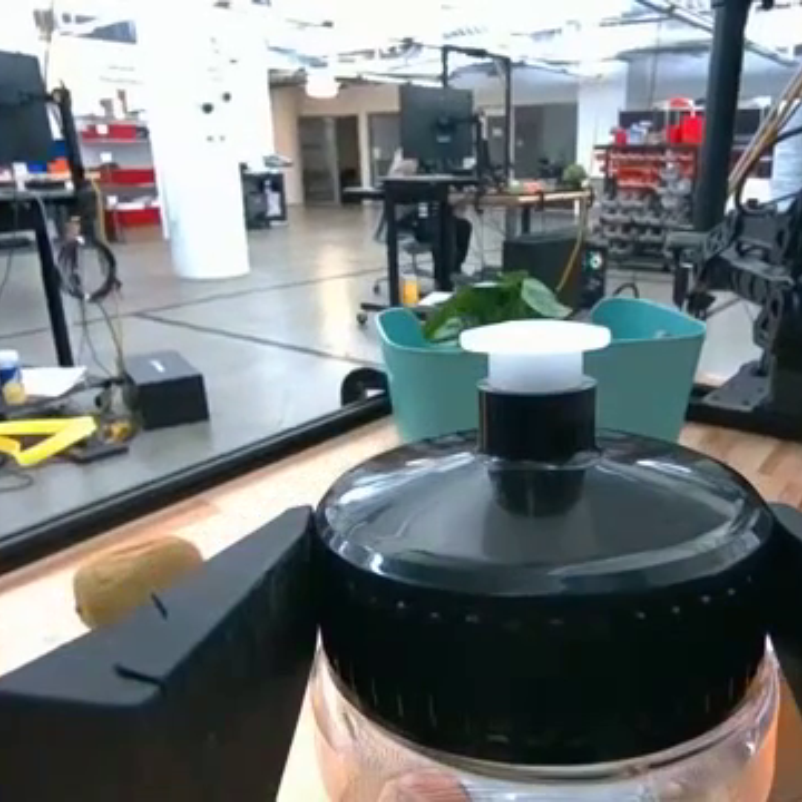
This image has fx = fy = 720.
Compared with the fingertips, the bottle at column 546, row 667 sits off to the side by 0.003 m left.
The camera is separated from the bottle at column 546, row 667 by 0.078 m.
